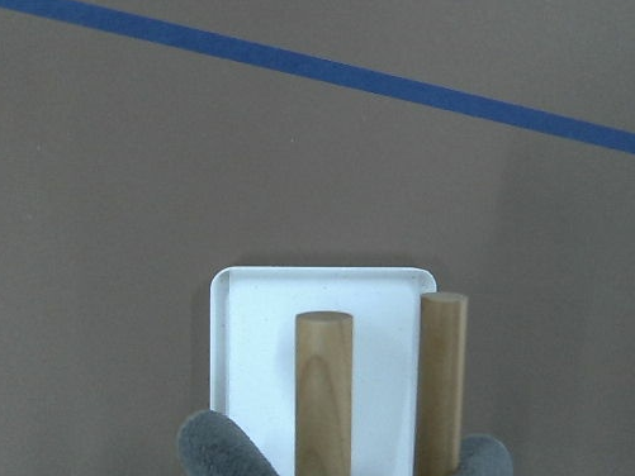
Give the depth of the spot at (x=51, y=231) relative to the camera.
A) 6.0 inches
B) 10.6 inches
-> B) 10.6 inches
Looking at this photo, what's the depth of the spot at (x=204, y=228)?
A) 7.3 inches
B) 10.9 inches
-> B) 10.9 inches
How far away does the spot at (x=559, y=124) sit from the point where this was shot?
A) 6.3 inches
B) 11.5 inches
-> B) 11.5 inches
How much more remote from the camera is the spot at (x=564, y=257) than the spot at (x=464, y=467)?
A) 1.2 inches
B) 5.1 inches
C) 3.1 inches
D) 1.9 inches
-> B) 5.1 inches
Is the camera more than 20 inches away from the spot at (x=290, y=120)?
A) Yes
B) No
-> B) No
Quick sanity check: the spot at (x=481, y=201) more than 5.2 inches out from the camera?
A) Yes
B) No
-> A) Yes
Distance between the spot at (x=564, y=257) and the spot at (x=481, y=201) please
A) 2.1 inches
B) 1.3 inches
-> A) 2.1 inches
